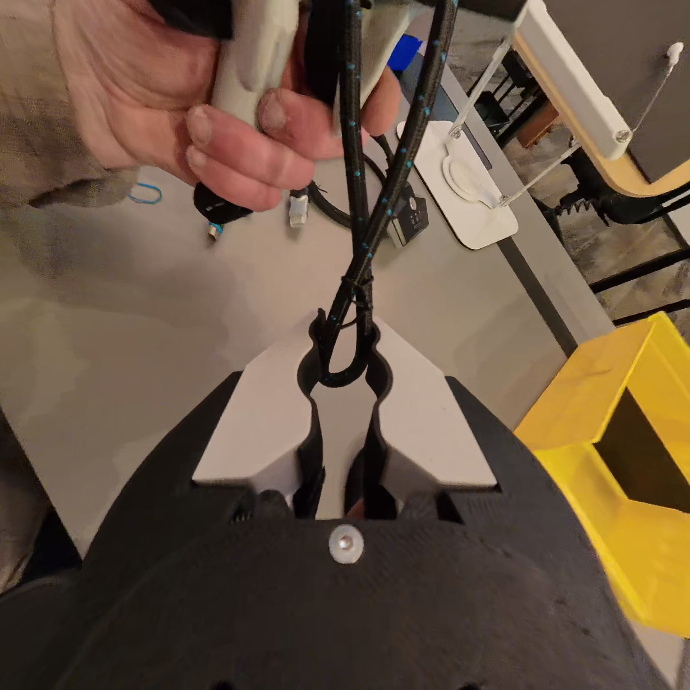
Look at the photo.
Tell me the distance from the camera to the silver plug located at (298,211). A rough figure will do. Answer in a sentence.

That's 12 inches.

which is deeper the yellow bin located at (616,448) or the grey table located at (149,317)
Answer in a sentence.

My answer is the yellow bin.

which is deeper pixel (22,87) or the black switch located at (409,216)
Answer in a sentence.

The black switch located at (409,216) is further.

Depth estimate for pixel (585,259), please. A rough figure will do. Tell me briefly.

Depth: 86 inches.

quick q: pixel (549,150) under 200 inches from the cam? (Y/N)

Y.

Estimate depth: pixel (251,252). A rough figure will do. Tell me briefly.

Looks like 11 inches.

